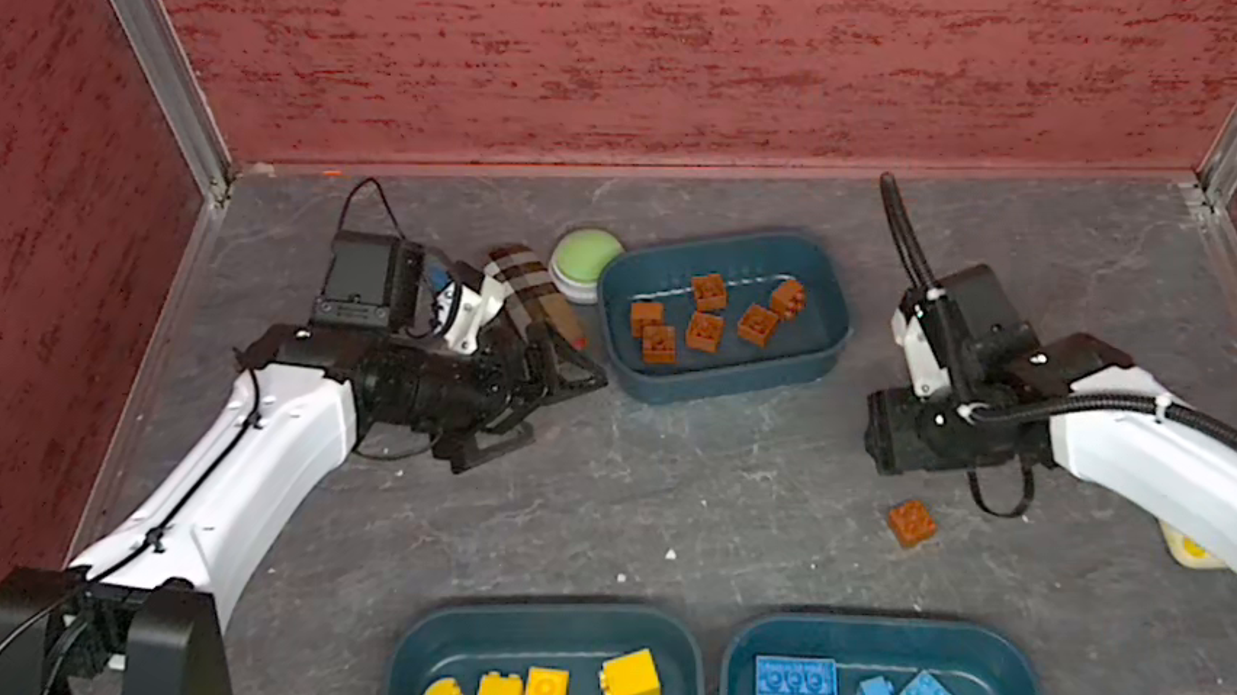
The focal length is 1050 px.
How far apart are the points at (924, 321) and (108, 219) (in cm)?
80.9
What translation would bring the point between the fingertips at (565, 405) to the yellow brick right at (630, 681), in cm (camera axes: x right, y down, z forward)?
5.4, 22.0, -1.3
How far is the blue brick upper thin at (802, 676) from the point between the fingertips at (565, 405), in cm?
29.1
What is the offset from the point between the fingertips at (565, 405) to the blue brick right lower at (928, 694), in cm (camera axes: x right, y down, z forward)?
29.5, 23.4, -0.4
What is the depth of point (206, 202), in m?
1.28
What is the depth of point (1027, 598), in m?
0.92
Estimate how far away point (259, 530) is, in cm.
53.0
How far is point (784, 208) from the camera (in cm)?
123.0
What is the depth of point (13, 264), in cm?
90.3
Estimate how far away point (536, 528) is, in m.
0.96
